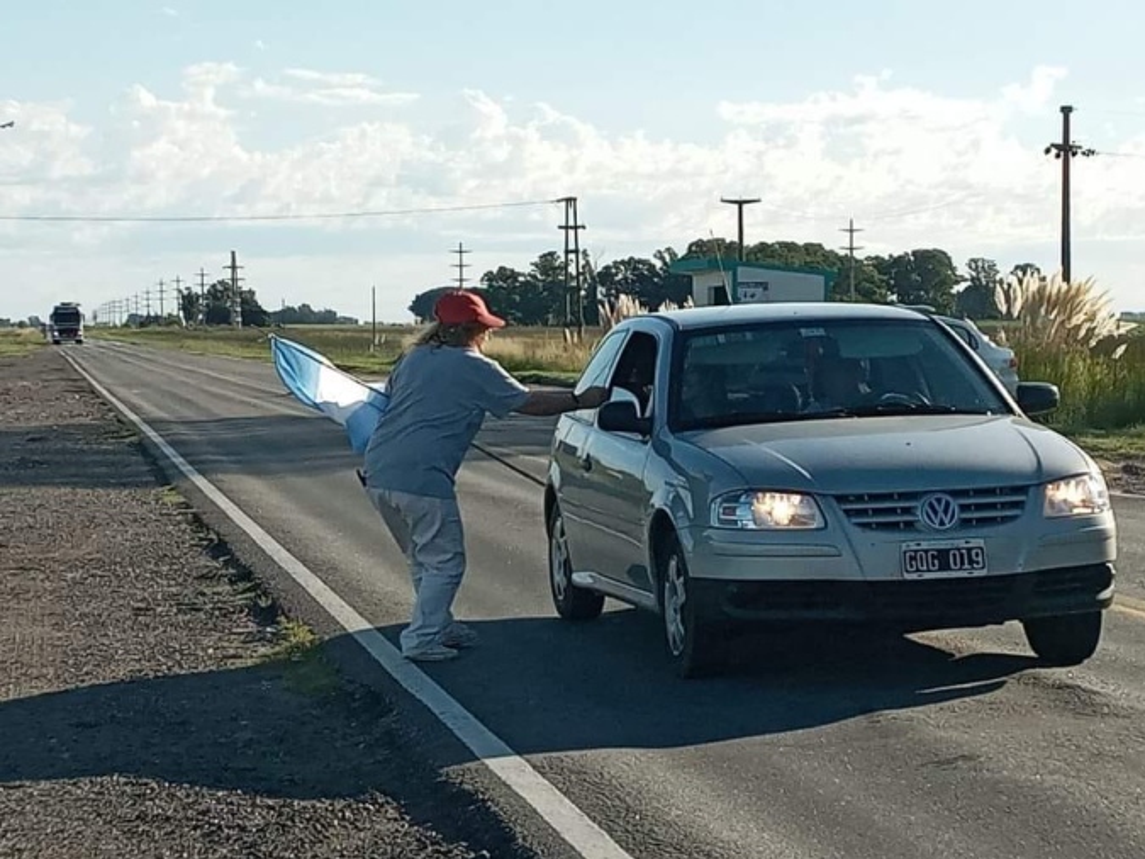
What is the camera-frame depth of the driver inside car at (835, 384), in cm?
1014.8
